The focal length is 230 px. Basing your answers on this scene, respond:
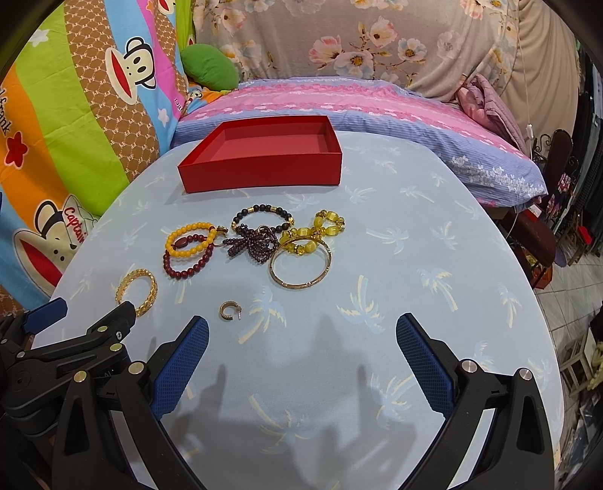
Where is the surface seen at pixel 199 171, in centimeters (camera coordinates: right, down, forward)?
(-14.8, -11.9, 30.0)

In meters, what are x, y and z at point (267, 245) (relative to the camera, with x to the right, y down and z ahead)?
(-0.036, -0.009, 0.243)

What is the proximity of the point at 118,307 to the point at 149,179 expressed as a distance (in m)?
0.374

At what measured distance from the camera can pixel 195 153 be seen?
0.343 m

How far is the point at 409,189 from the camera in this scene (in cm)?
32.4

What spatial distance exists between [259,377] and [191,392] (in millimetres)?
57

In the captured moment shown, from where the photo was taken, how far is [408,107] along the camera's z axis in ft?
2.295

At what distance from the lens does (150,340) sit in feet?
0.560

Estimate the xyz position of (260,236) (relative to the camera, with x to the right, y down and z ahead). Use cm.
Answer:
(-4.4, -1.8, 24.5)

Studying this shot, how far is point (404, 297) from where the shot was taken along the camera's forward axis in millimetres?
199

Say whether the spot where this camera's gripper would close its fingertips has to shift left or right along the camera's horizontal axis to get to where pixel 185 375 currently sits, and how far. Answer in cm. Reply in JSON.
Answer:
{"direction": "left", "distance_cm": 5.1}

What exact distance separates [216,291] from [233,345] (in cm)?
5.9

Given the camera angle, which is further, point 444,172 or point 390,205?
point 444,172

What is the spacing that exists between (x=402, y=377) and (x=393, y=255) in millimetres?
127

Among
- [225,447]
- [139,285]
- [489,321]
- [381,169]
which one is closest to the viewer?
[225,447]

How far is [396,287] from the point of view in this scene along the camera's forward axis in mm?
207

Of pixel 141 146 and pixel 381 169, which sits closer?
pixel 381 169

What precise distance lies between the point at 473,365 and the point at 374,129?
598 millimetres

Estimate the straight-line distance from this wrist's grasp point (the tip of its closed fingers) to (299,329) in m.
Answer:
0.060

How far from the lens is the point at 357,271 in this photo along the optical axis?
0.728 ft

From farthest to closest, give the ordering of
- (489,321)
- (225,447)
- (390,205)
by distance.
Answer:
(390,205) > (489,321) > (225,447)

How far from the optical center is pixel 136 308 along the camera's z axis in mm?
188

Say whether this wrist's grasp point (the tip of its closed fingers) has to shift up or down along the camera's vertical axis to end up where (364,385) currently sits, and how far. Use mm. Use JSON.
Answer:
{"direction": "down", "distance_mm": 61}

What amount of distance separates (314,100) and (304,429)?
0.823 metres

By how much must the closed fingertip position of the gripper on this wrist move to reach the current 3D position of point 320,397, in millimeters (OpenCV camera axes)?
(12, 67, 15)

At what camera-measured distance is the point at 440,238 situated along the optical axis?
0.250m

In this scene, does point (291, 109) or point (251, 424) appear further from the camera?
point (291, 109)
